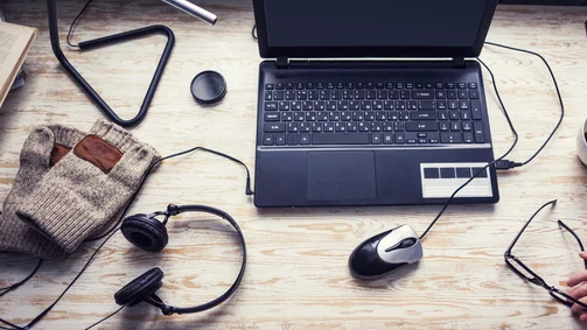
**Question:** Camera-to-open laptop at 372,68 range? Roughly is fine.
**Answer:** 1231 millimetres

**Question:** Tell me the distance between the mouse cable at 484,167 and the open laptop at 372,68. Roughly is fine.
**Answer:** 246 millimetres

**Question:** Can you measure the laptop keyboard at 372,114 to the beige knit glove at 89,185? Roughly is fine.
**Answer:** 456 millimetres

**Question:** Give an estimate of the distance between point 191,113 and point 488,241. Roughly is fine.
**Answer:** 520 millimetres

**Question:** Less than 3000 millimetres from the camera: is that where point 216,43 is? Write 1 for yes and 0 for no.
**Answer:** 1

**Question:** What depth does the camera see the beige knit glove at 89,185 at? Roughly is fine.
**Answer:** 1134 millimetres

